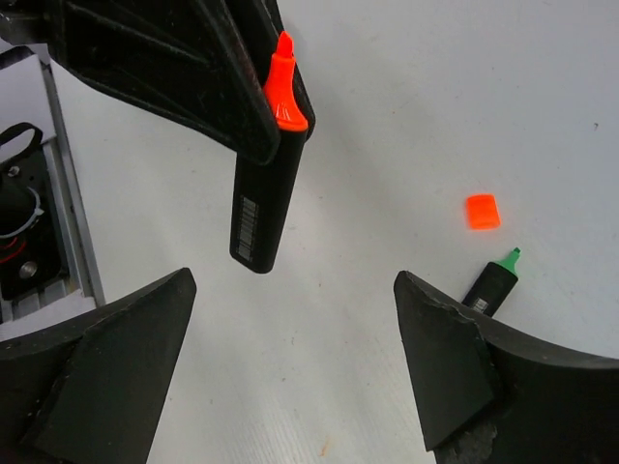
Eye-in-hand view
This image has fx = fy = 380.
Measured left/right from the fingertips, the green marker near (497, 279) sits 0.17 m to the right.
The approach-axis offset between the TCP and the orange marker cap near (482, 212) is 0.16 m.
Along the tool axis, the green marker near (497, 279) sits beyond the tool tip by 0.09 m.
